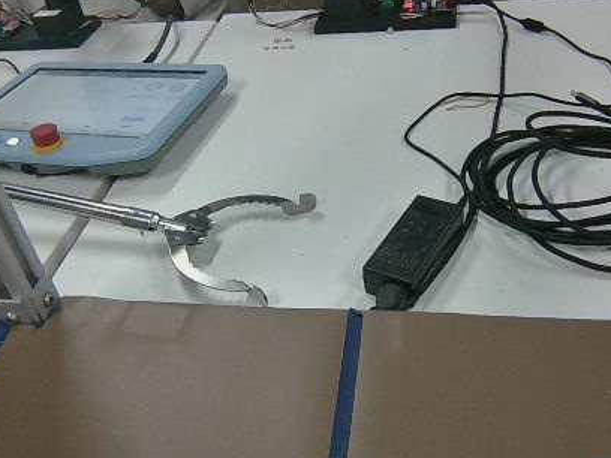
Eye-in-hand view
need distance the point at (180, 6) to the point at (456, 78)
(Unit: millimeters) 651
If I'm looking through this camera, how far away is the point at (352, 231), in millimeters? 634
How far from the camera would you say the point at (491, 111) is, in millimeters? 761
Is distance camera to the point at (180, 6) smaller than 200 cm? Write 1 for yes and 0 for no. 1
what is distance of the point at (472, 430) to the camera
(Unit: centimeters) 37.6
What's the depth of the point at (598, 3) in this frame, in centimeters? 93.5
